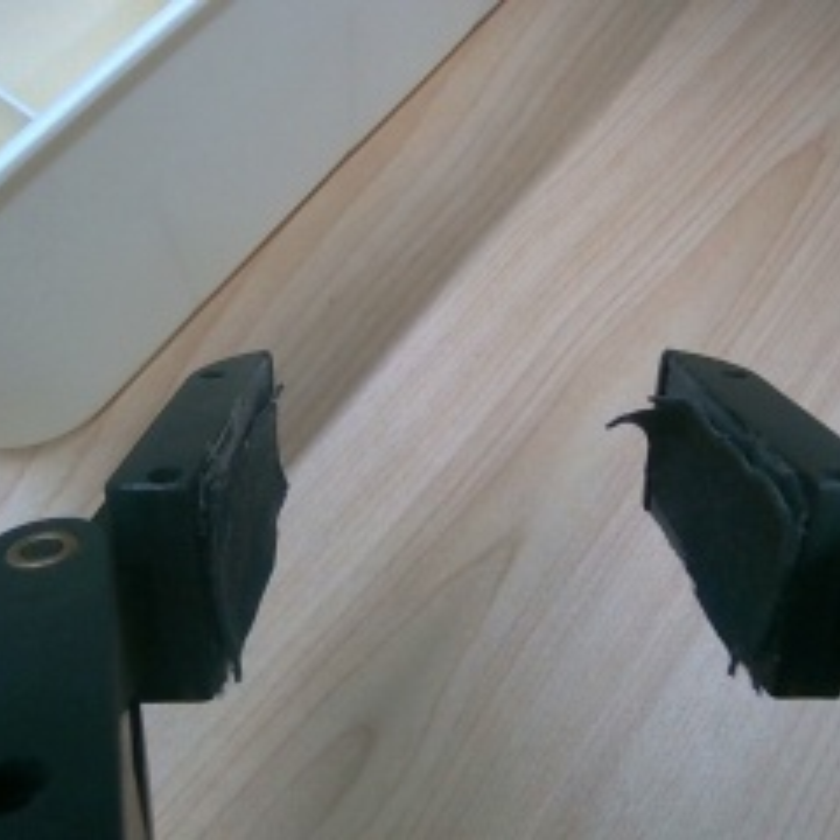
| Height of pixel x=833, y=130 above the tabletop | 0.0 centimeters |
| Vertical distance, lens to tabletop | 16.2 centimeters |
